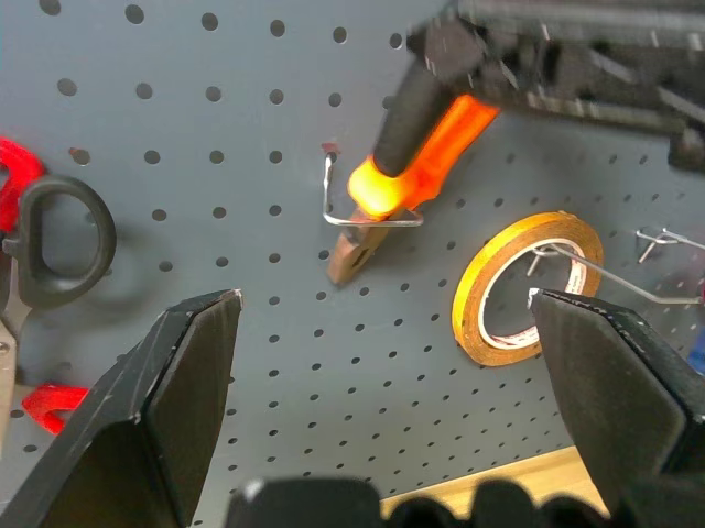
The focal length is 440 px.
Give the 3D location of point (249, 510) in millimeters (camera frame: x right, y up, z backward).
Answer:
(-11, -26, -45)

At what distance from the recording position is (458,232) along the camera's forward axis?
233 millimetres

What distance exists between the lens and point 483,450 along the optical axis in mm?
347

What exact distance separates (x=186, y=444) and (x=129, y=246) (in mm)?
133

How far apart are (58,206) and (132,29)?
72 mm

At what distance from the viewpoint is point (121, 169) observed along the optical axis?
166 millimetres

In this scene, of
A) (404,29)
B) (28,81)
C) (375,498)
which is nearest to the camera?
(375,498)

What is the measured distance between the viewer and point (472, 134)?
0.504 feet

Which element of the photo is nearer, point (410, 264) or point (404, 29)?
point (404, 29)

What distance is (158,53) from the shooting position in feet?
0.50

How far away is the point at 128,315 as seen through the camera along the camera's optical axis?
0.20 meters

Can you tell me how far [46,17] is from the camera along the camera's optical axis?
5.44 inches

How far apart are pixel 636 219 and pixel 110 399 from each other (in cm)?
30.5

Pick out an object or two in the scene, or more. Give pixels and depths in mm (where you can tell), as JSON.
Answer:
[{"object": "metal hook", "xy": [350, 222], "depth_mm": 186}, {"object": "yellow roll", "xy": [529, 288]}]

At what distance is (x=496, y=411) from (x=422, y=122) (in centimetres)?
26.7

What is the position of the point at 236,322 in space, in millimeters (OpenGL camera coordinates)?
(-28, -14, -106)

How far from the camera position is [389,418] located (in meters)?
0.29
